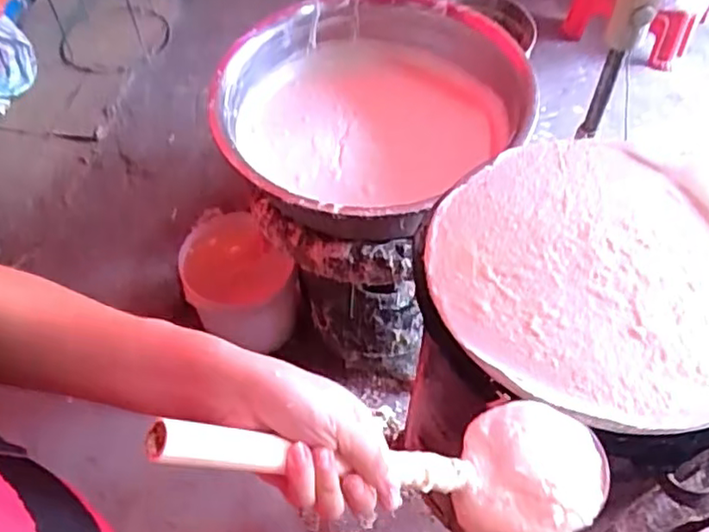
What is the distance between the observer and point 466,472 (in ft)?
1.442

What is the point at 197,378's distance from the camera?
339 mm

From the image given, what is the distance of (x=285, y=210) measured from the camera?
110.1cm

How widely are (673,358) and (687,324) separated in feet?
0.178

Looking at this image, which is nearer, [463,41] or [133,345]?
[133,345]

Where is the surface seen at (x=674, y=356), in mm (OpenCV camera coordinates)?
(313, 89, 623)

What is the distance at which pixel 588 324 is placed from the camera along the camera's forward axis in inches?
25.49

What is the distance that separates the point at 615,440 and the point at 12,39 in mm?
2226

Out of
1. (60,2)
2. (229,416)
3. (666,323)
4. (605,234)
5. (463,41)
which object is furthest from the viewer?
(60,2)

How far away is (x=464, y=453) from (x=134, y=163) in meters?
1.842

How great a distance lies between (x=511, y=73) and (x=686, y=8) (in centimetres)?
172.0

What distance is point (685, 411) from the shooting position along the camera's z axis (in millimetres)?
585

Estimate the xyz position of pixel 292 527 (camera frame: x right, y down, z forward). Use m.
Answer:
(-0.140, 0.595, 1.434)

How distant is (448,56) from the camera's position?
1.253 m

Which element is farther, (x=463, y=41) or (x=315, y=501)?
(x=463, y=41)

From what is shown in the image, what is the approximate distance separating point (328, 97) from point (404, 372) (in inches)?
26.28

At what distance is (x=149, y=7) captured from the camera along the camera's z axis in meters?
2.328

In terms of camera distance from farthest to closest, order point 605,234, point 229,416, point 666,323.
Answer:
point 605,234 > point 666,323 > point 229,416

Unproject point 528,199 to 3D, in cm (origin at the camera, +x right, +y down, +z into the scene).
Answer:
(20.4, -7.8, 75.9)

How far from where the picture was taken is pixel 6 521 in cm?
24.5

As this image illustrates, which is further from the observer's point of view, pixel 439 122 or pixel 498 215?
pixel 439 122

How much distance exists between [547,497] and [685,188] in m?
0.513

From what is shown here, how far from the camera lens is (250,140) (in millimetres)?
1179
